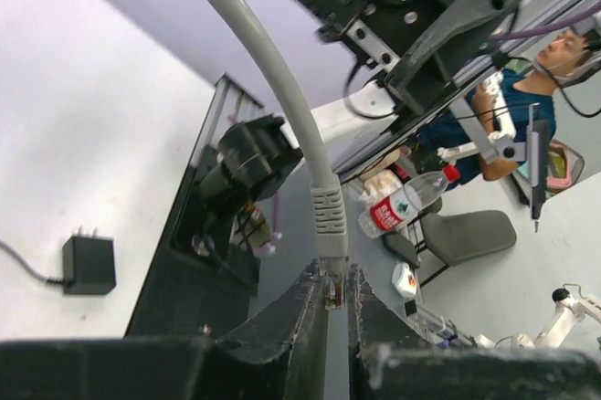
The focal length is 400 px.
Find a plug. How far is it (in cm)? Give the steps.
Position in the image: (89, 253)
Opposite edges: (89, 236), (89, 295)
Size in pixels = 295 - 236 = 59 px
Physical size ≈ 5.2 cm
Distance = focal length · physical size / size in pixels = 400 · 5.2 / 59 = 35.3 cm
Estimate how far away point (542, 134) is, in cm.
58.3
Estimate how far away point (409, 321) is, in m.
0.808
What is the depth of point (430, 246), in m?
2.445
